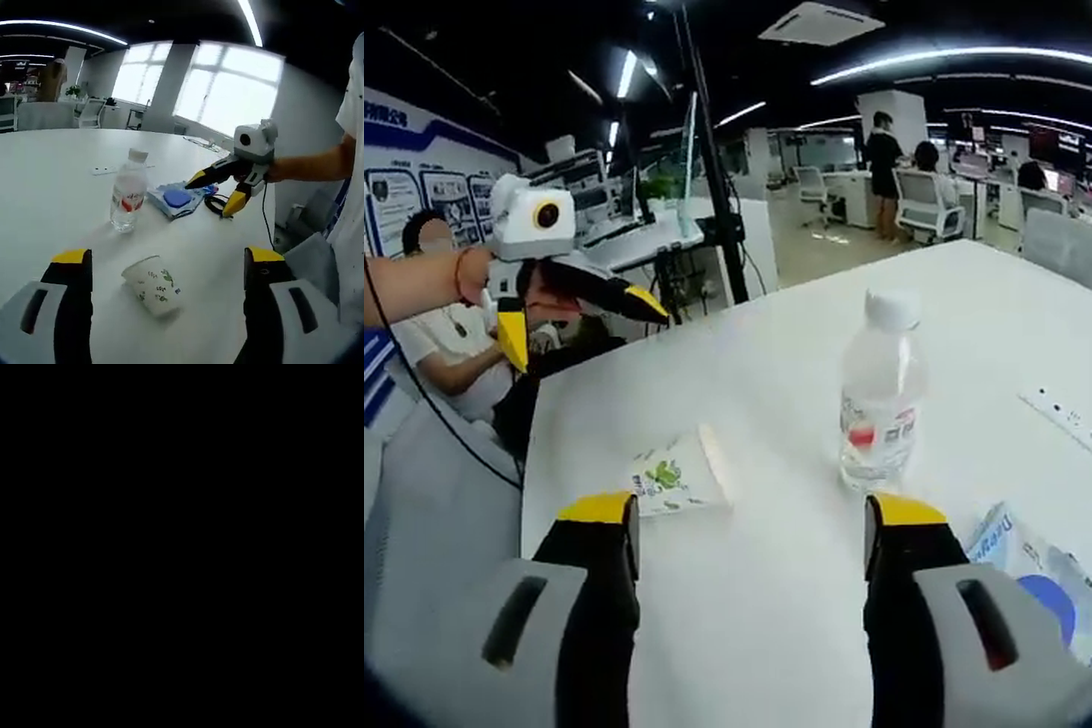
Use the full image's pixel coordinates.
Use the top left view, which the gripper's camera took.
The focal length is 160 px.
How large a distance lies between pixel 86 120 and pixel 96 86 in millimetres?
3373

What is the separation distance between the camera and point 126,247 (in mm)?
277

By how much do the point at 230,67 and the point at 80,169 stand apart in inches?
116.42

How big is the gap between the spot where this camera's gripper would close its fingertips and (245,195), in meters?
0.160

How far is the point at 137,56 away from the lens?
318.3 cm

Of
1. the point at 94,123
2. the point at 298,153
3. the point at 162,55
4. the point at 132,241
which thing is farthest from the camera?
the point at 162,55

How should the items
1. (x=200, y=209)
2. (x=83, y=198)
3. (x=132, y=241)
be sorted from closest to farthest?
1. (x=132, y=241)
2. (x=83, y=198)
3. (x=200, y=209)

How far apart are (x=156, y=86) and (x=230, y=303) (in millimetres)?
3801

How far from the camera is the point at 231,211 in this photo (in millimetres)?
231

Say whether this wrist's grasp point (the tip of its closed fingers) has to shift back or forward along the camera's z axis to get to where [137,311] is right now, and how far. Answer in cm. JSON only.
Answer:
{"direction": "forward", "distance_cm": 4.7}

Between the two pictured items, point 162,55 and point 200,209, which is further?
point 162,55

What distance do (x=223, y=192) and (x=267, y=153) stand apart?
44.8 cm

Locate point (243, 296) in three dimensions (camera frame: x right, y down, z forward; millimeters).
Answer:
(131, 234, 247)

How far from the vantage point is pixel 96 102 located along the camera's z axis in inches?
80.70

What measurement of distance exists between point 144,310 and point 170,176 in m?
0.523

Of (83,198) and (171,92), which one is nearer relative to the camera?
(83,198)

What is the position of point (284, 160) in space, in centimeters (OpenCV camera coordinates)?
(22.4, -4.6, 29.5)

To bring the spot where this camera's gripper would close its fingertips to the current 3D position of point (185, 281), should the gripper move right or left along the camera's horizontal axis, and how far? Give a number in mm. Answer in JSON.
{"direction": "right", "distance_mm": 23}

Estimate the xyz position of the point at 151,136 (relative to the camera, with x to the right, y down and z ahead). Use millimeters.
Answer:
(-252, -383, 1274)

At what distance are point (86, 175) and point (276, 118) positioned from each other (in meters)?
2.593

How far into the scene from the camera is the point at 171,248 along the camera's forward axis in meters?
0.318

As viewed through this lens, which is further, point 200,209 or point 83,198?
point 200,209

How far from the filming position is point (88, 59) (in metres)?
4.197

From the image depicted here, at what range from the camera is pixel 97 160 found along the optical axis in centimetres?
54.8

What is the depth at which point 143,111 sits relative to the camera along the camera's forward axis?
327.9 cm

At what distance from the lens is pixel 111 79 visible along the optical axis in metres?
3.744

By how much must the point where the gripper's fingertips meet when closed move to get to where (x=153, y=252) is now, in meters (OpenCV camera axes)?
(-0.042, 0.091, 0.168)
